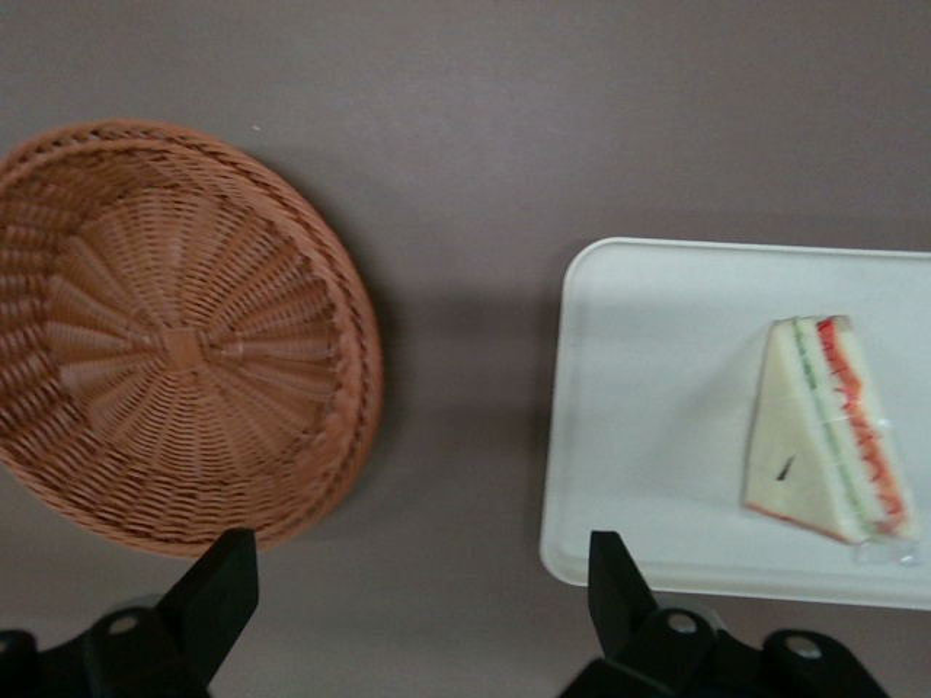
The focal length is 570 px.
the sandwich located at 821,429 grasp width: 9 centimeters
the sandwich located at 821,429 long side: 14 centimeters
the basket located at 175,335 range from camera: 40 centimeters
